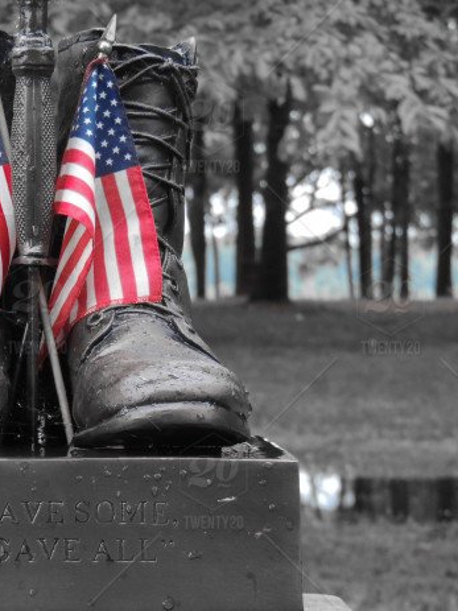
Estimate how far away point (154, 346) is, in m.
1.221
